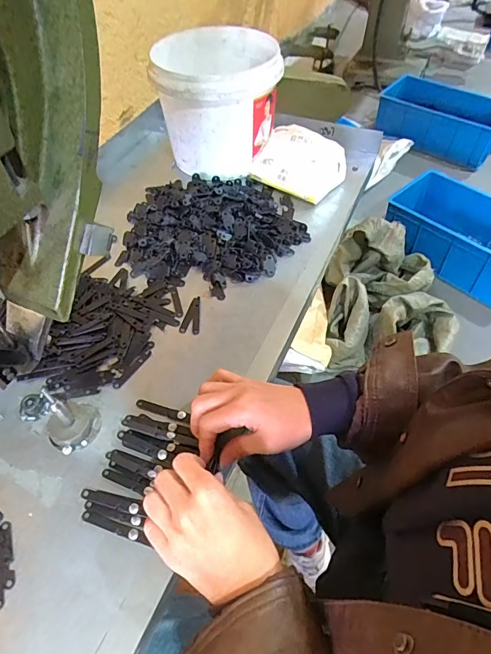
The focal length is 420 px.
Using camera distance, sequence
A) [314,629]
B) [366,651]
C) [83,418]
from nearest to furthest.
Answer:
1. [366,651]
2. [314,629]
3. [83,418]

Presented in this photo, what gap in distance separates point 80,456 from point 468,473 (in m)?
0.32

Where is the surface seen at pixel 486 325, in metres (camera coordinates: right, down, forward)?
(0.865, -0.005, 1.518)

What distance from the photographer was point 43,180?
26.7 cm

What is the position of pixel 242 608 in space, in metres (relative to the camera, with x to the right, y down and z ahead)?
(-0.002, 0.173, 0.260)

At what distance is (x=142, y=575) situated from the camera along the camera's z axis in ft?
1.08

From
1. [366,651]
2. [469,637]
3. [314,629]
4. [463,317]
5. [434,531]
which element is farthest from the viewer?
[463,317]

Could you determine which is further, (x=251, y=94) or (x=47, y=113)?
(x=251, y=94)

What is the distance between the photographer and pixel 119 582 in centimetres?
32.8

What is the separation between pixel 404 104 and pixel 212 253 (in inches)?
80.95

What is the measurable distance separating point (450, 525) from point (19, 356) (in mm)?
298

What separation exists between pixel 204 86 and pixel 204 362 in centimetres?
35.6

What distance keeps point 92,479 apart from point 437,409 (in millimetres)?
293

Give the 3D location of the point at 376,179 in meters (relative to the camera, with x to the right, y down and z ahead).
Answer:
(0.639, -0.721, 2.064)

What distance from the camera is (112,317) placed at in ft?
1.59

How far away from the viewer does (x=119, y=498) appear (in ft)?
1.19

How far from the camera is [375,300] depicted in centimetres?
151.8

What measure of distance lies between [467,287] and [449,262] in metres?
0.12

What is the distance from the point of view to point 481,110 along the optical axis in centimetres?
211.6

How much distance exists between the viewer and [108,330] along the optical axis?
47.3 cm

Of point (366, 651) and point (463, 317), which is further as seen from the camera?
point (463, 317)

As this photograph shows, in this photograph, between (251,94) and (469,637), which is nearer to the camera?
(469,637)

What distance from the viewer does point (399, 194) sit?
5.272 feet
